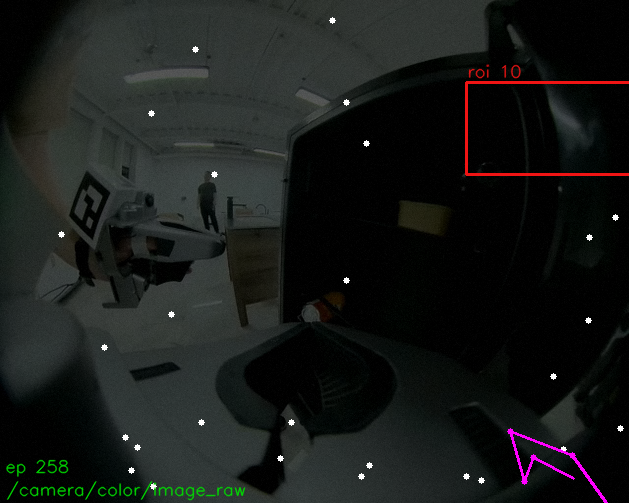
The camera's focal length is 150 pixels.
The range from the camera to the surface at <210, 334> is 35.8 in.
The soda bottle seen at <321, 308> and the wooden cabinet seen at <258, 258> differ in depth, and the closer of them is the soda bottle.
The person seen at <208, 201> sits 130.9 in from the camera.
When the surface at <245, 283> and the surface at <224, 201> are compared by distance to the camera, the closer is the surface at <245, 283>.
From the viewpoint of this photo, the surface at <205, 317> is 41.5 in away.
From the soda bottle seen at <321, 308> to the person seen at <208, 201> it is 168.0 in.
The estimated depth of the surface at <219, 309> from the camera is 46.3 in.
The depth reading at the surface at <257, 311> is 48.5 in.
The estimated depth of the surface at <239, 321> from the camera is 42.9 in.
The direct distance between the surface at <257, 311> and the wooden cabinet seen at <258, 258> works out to 22.8 in.
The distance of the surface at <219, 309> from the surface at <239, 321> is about 10.2 in.
